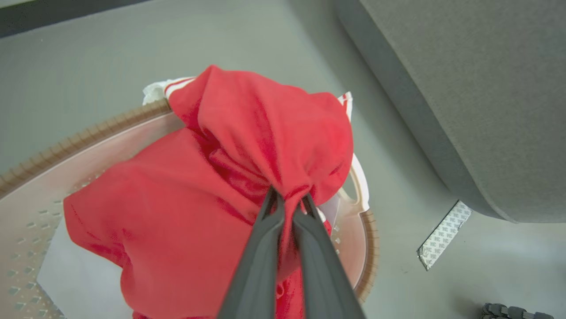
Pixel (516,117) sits 24.9 centimeters from the camera.
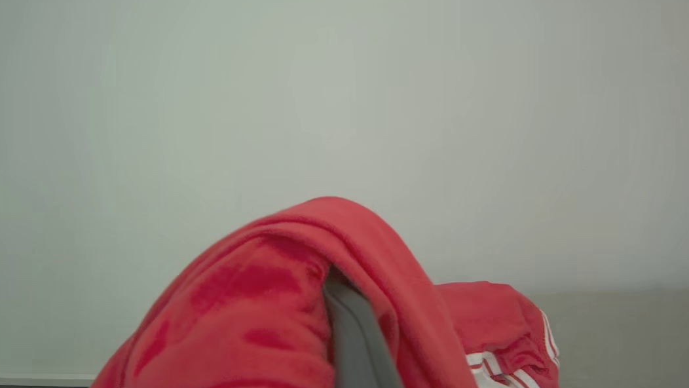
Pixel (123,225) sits 57.3 centimeters from the camera.
